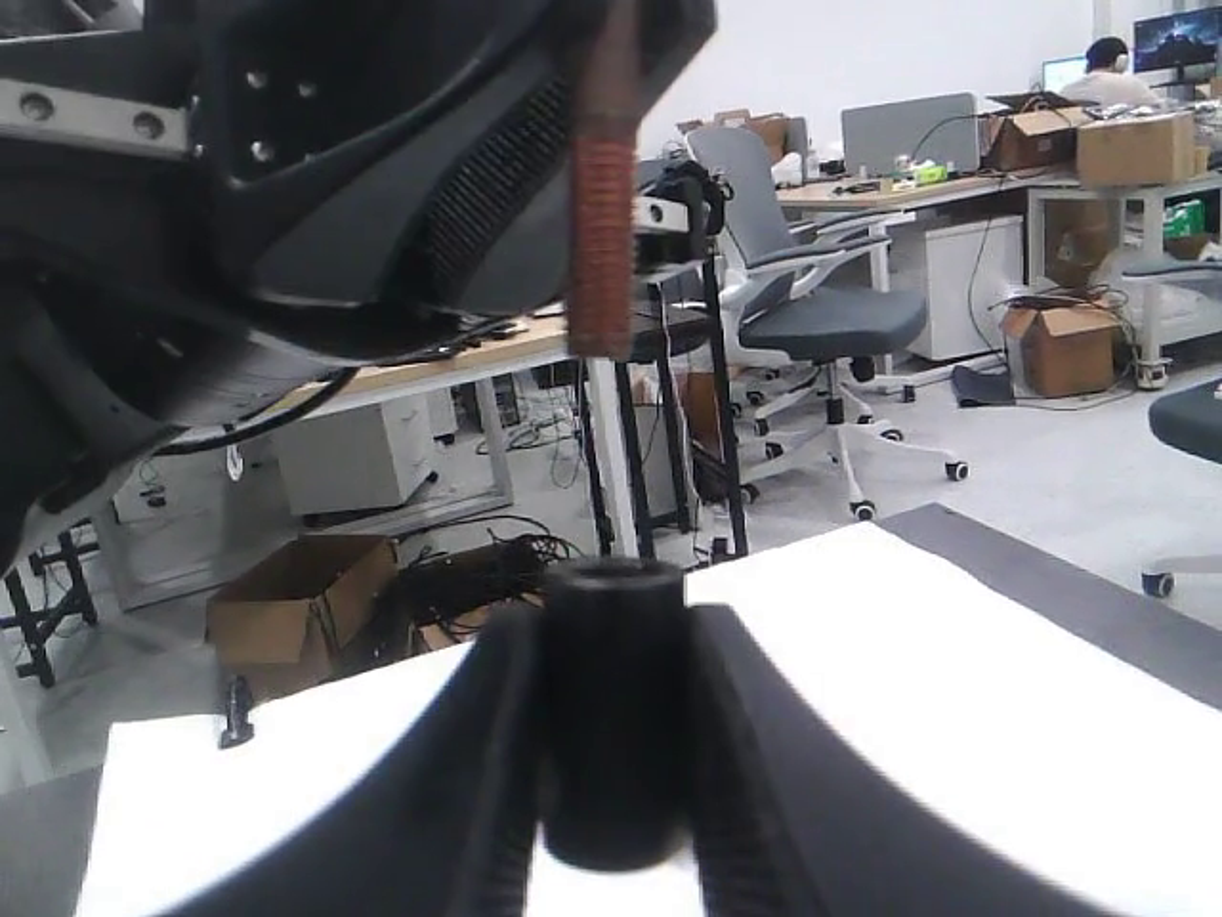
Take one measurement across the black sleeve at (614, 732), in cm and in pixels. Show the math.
Physical size ~ 3.4 cm
Edges: (612, 558), (617, 871)
Apparent size = sqrt((617 - 612)**2 + (871 - 558)**2) = 313 px
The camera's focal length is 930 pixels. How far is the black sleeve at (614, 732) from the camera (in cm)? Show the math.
Distance from the camera = focal length * physical size / apparent size = 930 * 3.4 / 313 = 10.1 cm
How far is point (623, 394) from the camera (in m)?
2.014
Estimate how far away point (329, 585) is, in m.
2.099
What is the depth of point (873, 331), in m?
2.369
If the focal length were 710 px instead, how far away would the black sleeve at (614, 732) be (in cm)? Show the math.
Distance from the camera = focal length * physical size / apparent size = 710 * 3.4 / 313 = 7.7 cm
